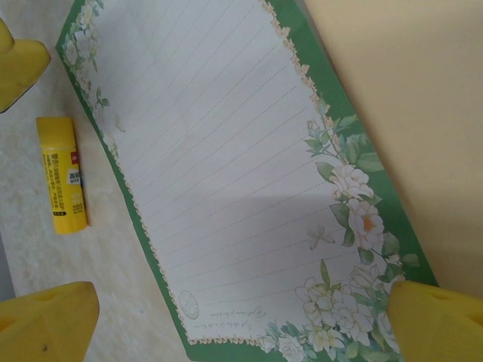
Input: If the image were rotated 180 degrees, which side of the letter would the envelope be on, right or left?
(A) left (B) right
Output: A
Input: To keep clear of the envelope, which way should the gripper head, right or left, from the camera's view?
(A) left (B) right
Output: A
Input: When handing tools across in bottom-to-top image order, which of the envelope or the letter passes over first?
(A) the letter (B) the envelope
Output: A
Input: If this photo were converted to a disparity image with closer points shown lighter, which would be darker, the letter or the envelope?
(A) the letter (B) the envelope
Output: A
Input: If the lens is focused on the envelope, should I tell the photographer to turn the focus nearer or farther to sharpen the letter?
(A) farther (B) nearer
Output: A
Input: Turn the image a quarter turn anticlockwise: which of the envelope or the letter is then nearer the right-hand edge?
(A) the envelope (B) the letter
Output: B
